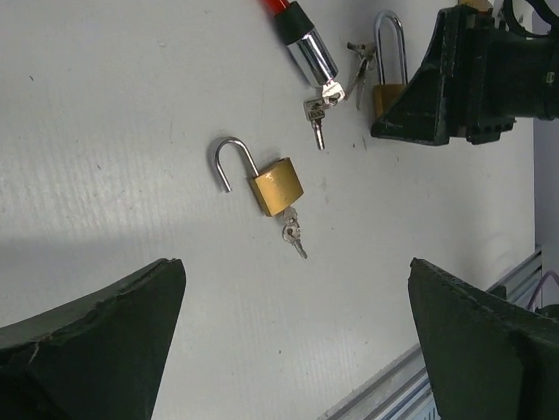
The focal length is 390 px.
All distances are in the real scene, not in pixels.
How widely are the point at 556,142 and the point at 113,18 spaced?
2.454ft

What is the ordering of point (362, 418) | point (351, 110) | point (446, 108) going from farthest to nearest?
1. point (362, 418)
2. point (351, 110)
3. point (446, 108)

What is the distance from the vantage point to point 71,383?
0.078m

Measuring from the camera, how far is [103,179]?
220 mm

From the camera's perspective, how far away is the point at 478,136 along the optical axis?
1.018ft

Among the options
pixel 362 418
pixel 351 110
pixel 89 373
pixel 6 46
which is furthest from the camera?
pixel 362 418

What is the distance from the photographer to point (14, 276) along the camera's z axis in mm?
195

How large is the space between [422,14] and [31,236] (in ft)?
1.399

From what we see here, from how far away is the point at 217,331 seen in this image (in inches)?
10.65

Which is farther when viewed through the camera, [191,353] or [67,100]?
[191,353]

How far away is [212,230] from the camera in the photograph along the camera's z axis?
266 mm

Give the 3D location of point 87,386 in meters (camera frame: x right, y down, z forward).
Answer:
(-0.041, 0.038, 0.084)

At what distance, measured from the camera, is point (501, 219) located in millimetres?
595

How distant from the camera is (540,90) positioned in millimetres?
267

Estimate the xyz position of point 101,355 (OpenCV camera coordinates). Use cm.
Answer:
(-4.1, 3.3, 9.0)

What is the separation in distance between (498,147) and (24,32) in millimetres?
591

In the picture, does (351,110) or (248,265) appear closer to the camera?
(248,265)

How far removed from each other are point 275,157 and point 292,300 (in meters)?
0.115

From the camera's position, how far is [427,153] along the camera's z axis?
44.3 centimetres

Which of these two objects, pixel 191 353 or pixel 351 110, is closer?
pixel 191 353

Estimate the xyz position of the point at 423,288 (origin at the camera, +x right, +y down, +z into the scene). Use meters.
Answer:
(0.048, 0.026, 0.127)

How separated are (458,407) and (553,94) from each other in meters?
0.254

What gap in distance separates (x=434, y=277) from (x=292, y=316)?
21.1 centimetres
